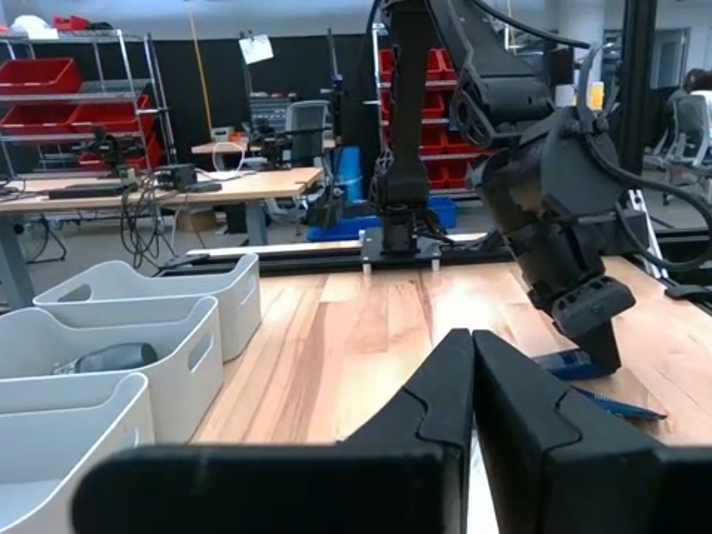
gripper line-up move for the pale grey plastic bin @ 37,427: 0.28 meters left; 0.16 meters down.
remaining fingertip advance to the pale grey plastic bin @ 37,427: 0.18 meters.
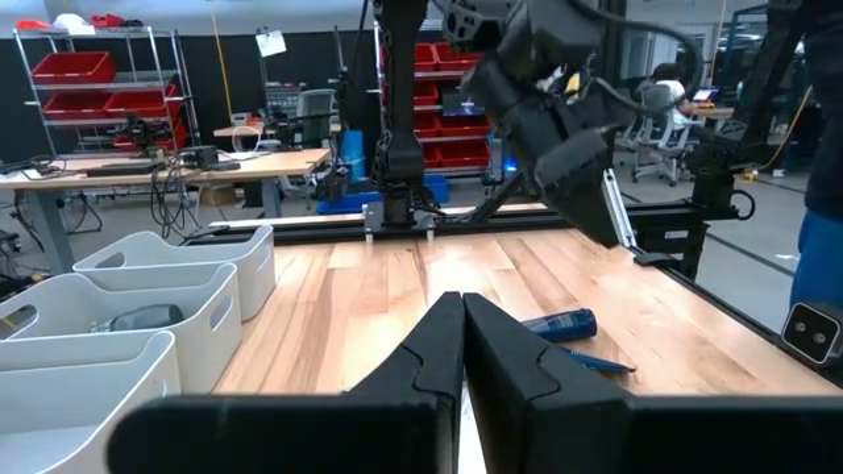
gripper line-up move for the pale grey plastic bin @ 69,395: 0.29 meters left; 0.17 meters down.
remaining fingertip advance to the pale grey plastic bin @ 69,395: 0.17 meters.
